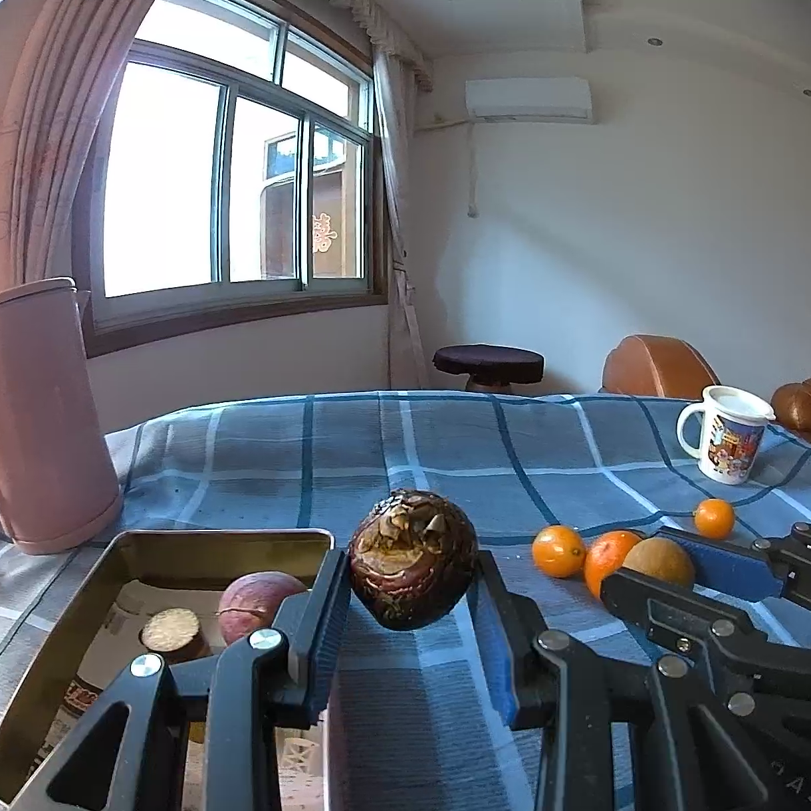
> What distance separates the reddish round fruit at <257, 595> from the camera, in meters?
0.176 m.
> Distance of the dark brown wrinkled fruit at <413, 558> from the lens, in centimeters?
10.3 cm.
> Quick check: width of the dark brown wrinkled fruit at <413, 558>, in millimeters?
34 mm.
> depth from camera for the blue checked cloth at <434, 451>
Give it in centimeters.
41.3 cm.
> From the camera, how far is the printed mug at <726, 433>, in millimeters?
359 mm.
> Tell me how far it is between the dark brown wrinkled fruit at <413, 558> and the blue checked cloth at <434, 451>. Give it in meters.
0.313 m.
